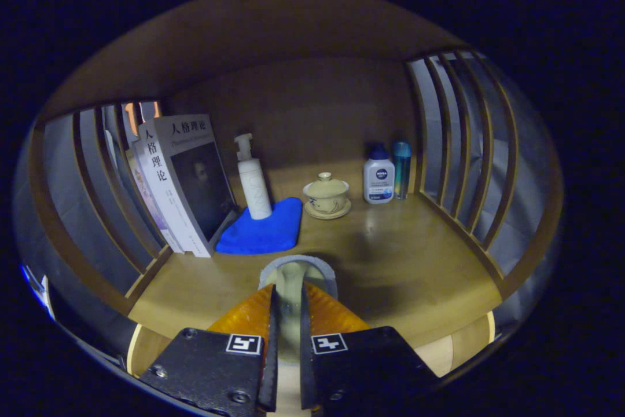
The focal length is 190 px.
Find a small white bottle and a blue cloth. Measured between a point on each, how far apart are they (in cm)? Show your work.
Small white bottle: pixel (379, 167), depth ≈ 31.2 cm
Blue cloth: pixel (269, 235), depth ≈ 29.1 cm
Gap across the image ≈ 24.3 cm
Depth gap = 31.2 - 29.1 = 2.1 cm
Straight-line distance = √(gap across the image² + depth gap²) = √(24.3² + 2.1²) = 24.4 cm
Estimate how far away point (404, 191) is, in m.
0.346
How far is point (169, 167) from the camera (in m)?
0.211
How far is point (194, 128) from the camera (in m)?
0.267
